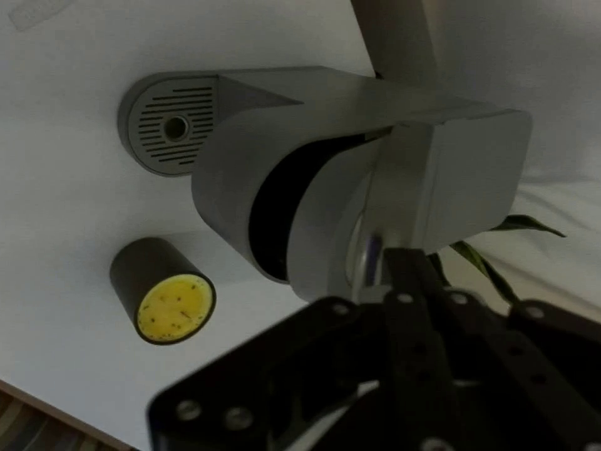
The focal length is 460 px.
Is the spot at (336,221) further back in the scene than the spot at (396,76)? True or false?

false

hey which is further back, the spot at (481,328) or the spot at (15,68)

spot at (15,68)

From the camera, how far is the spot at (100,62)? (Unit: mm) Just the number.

465

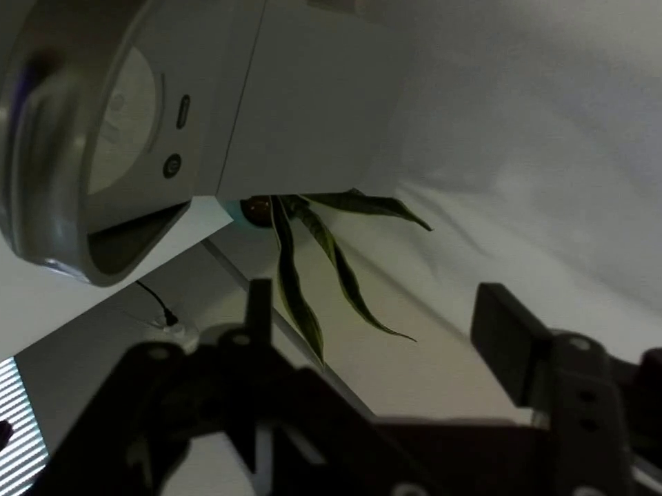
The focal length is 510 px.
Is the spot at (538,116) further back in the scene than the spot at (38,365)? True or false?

false

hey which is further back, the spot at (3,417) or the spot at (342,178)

spot at (3,417)

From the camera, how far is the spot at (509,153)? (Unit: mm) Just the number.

713

